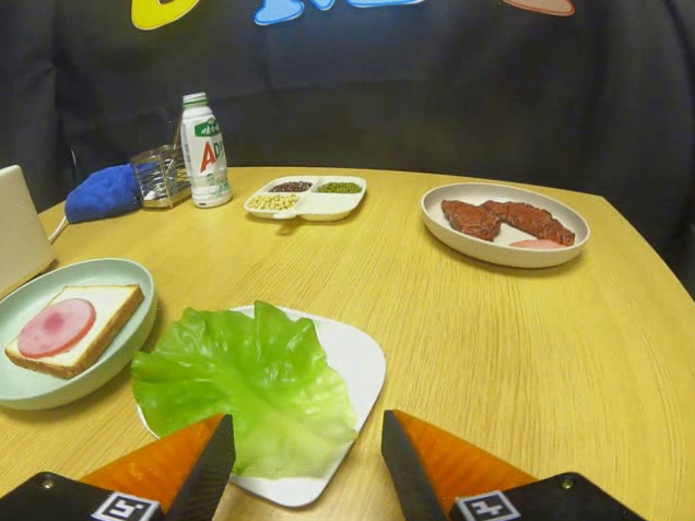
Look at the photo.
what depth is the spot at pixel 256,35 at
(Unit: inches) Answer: 24 in
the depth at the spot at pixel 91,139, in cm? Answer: 97 cm
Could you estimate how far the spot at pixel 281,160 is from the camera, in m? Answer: 0.76 m
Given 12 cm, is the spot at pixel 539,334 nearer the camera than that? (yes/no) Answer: no
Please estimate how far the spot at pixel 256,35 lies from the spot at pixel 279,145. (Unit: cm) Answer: 31 cm
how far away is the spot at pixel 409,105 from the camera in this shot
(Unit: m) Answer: 0.58 m
